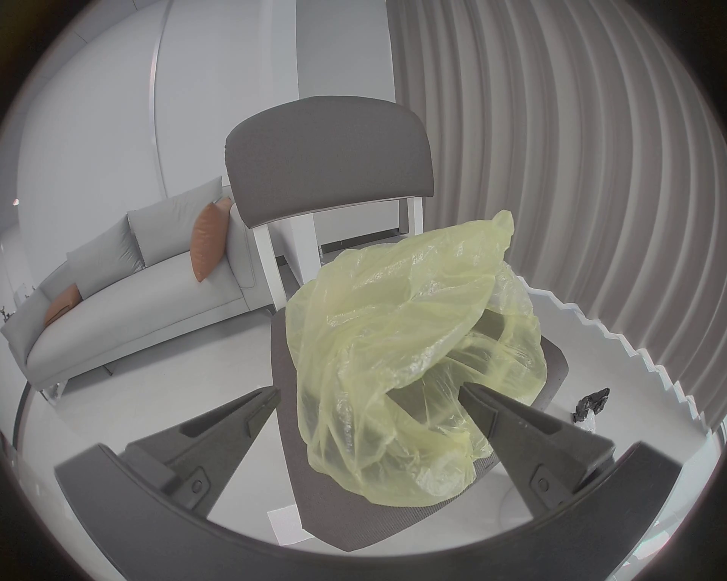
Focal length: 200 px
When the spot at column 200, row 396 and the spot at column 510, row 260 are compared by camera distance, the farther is the spot at column 510, row 260.
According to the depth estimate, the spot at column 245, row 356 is 32.5 inches from the camera.
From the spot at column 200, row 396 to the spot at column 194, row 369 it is 7.8 inches.
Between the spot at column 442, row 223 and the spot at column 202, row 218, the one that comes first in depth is the spot at column 202, row 218.
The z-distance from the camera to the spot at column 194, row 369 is 29.1 inches.
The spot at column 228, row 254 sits 30.9 inches from the camera.
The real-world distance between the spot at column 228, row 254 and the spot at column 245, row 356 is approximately 19.3 inches.
